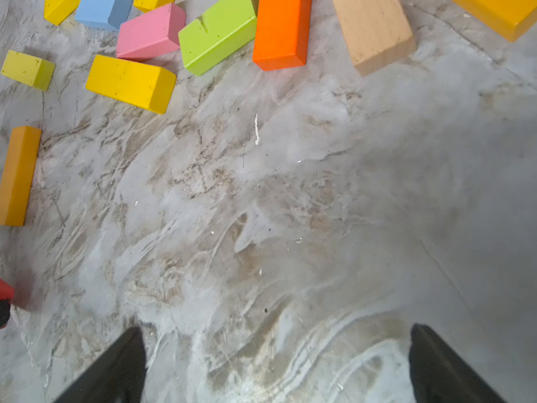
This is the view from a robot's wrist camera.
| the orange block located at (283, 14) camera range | 18.5 centimeters |
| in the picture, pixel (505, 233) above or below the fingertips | above |
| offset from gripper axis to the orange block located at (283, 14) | 0.1 centimeters to the right and 7.4 centimeters up |
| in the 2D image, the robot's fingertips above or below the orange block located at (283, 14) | below |
